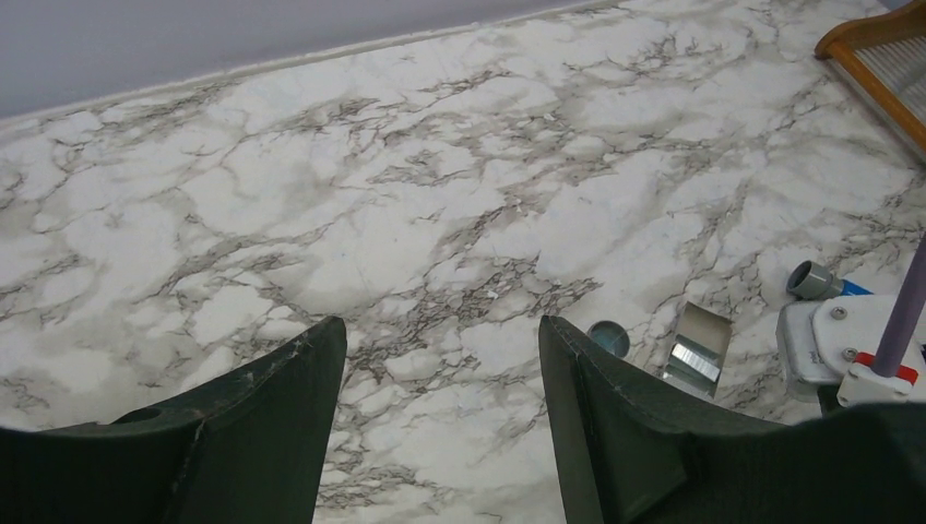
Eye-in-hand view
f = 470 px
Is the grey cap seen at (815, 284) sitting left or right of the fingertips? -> Right
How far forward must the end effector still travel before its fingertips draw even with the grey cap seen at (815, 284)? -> About 149 millimetres
